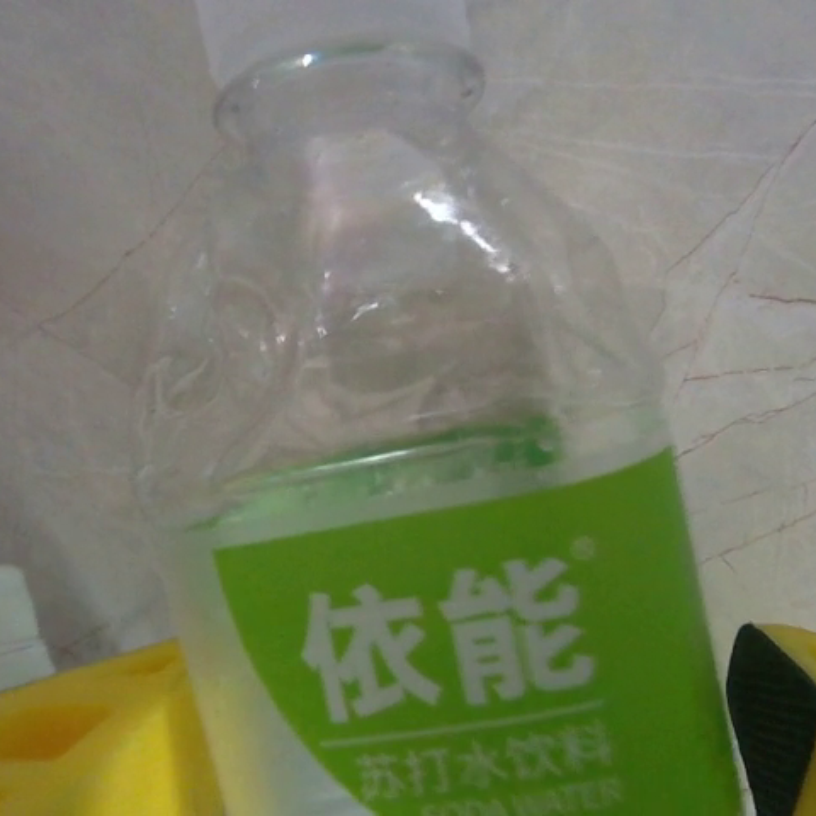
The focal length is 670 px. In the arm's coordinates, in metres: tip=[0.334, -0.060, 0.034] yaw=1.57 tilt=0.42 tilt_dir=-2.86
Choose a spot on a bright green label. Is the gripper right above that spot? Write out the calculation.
Bright green label: pixel (497, 658)
Spot straight below the gripper: (490, 662)
Error right in the image: about 0.004 m
Error up in the image: about 0.015 m
Image right, in the arm's axes = (cos(yaw), sin(yaw)) = (cos(1.57), sin(1.57)) = (0.001, 1.000)
Image up, in the arm's axes = (-sin(yaw), cos(yaw)) = (-1.000, 0.001)
Move = error right * image right + error up * image up = 0.004 * (0.001, 1.000) + 0.015 * (-1.000, 0.001) = (-0.015, 0.004) m
Target = tip + move = (0.334, -0.060) + (-0.015, 0.004) = (0.319, -0.056) m
Distance to move = sqrt((-0.015)^2 + 0.004^2) = 0.016 m
Lined up (within 0.02 m)? 0.016 < 0.02, so yes
